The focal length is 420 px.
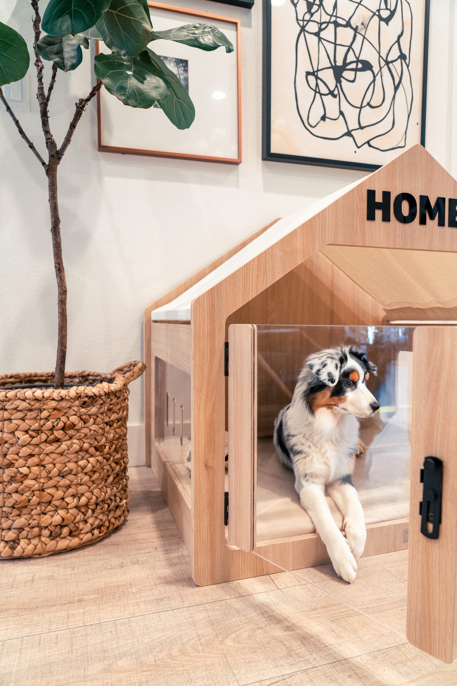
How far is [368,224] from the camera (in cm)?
73

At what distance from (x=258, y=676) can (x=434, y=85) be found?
1.89 meters

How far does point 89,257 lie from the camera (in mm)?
1251

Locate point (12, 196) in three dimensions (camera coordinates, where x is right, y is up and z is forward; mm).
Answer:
(-611, 414, 1189)

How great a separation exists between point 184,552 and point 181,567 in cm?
5

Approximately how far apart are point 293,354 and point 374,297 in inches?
22.4

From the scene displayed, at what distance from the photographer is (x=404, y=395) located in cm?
51

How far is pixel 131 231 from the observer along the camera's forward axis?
128 cm

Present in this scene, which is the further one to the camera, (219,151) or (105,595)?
(219,151)

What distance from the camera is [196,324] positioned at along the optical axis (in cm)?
70

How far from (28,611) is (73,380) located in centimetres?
55

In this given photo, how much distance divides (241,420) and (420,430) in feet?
0.97

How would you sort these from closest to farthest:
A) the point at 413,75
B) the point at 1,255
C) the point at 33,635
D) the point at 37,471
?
the point at 33,635, the point at 37,471, the point at 1,255, the point at 413,75

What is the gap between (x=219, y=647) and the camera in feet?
1.86

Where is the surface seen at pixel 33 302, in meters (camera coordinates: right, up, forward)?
(-0.56, 0.11, 1.21)

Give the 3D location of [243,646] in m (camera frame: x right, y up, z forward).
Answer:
(0.02, -0.41, 0.57)

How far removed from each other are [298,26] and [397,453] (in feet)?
4.80

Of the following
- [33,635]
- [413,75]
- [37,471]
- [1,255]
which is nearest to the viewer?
[33,635]

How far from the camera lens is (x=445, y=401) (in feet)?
1.44

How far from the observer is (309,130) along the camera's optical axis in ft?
4.64

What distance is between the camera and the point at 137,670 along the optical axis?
0.53m

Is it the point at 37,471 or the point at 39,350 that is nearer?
the point at 37,471

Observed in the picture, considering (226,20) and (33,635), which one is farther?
(226,20)
